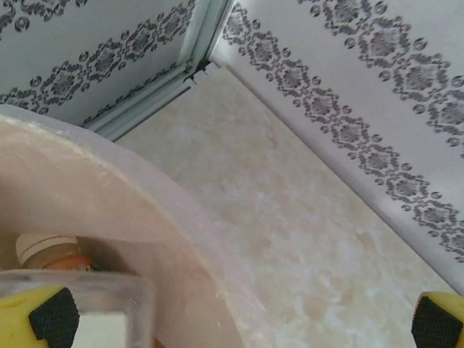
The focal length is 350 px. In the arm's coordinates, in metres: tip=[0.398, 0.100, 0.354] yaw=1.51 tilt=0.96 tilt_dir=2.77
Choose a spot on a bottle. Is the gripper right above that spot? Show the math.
Bottle: at (40, 252)
Going straight down, the gripper lands at: (119, 333)
Offset right in the image ~ -0.067 m
Offset up in the image ~ 0.034 m
Image right, in the arm's axes = (cos(yaw), sin(yaw)) = (cos(1.51), sin(1.51)) = (0.061, 0.998)
Image up, in the arm's axes = (-sin(yaw), cos(yaw)) = (-0.998, 0.061)
Move = offset right * image right + offset up * image up = -0.067 * (0.061, 0.998) + 0.034 * (-0.998, 0.061) = (-0.038, -0.065) m
Target = tip + move = (0.398, 0.100) + (-0.038, -0.065) = (0.360, 0.035) m
Length of the move = sqrt((-0.038)**2 + (-0.065)**2) = 0.075 m
Lined up (within 0.02 m)? 0.075 >= 0.02, so no
